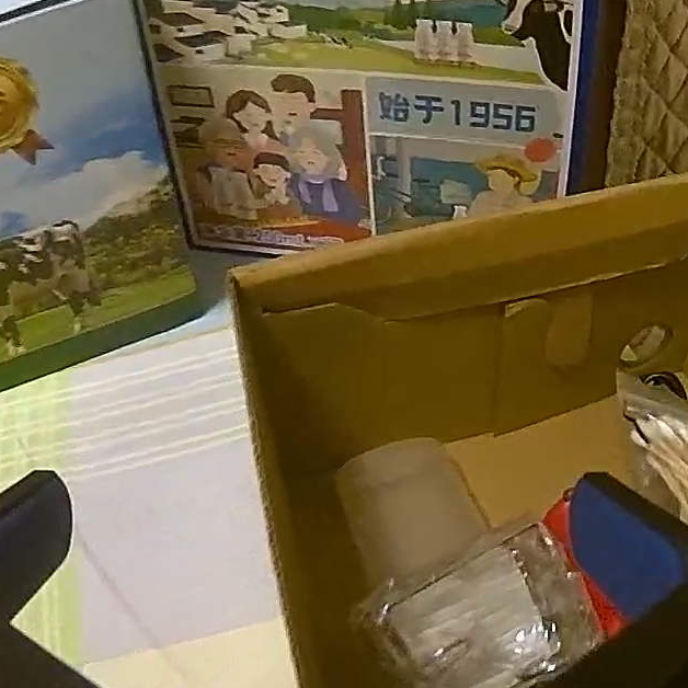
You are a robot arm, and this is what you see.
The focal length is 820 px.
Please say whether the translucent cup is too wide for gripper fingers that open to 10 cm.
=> no
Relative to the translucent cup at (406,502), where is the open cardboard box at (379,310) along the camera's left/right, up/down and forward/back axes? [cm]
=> 1.3 cm to the left; 7.9 cm up; 2.1 cm back
